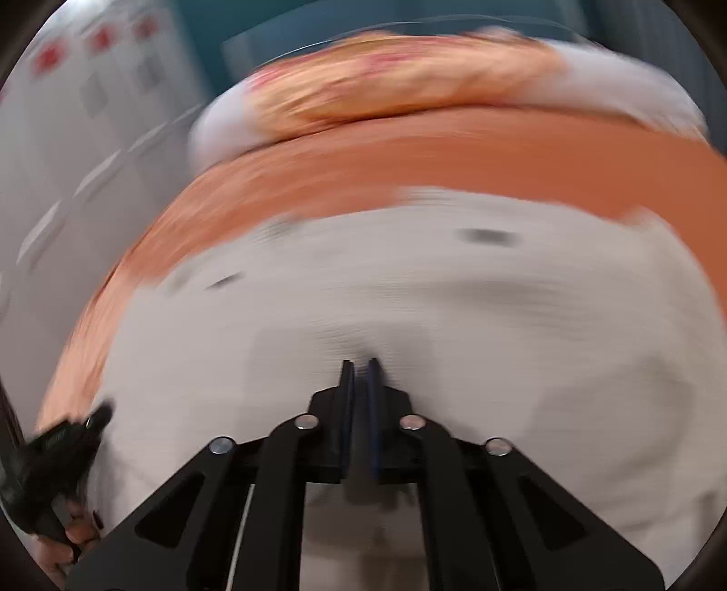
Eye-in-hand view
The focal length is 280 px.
Q1. I need to know: is the spot at pixel (470, 163) over 69cm from the camera?
A1. no

Q2. Need to know if the spot at pixel (235, 219) is further from the camera than the spot at pixel (291, 251).
A2. yes

Q3. Need depth of the spot at pixel (544, 116) from the camera. (in cm) Tell me briefly.
A3. Roughly 36.9cm from the viewpoint.

Q4. Say the depth of the spot at pixel (321, 126). (in cm) Tell me briefly.
A4. 58.9cm or so.

Q5. What distance separates the spot at pixel (125, 350) from the camera, in cm? Tell me briefly.
A5. 20.8cm, roughly.

Q6. the depth at the spot at pixel (215, 307), in cm? Tell me briefly.
A6. Estimated at 20.4cm.

